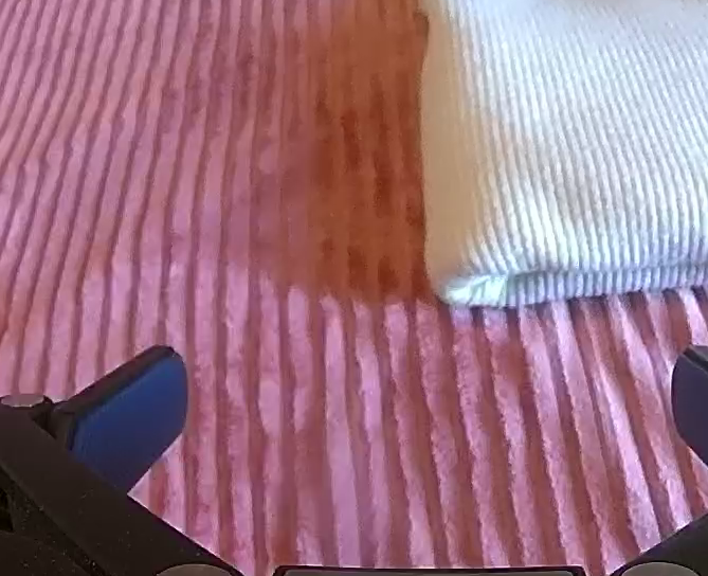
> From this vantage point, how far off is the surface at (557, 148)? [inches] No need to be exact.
9
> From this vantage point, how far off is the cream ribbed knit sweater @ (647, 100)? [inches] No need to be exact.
9
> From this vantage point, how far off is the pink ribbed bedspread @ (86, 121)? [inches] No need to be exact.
14
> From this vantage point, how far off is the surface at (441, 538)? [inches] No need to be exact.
9
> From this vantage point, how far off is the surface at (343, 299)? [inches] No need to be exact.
11
